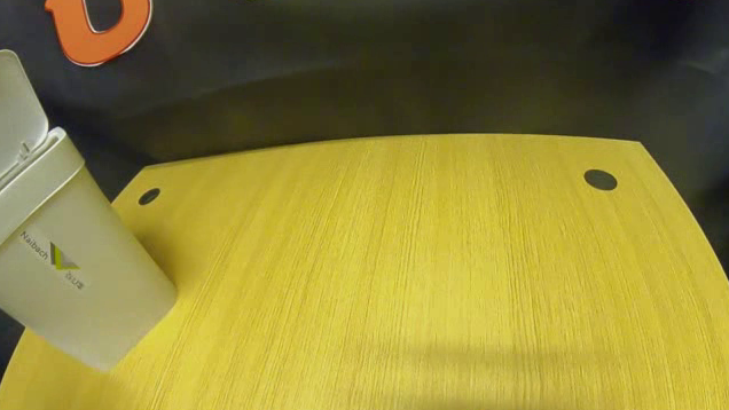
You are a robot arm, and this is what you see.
- Which one is closer up, pixel (296, 184) or the wooden table at (444, 299)?
= wooden table at (444, 299)
- Which one is closer up, pixel (643, 140) or pixel (549, 368)?
= pixel (549, 368)
- Which one is closer up, pixel (329, 126) or pixel (417, 386)?
= pixel (417, 386)
- Which one is closer up, pixel (322, 326) or pixel (273, 394)?
= pixel (273, 394)
- What's the distance between the wooden table at (444, 299) and pixel (322, 326) in metres? Number only.
= 0.133
- Work out how far pixel (549, 368) is from pixel (417, 386). (Unit: metres) Number only.
= 0.128
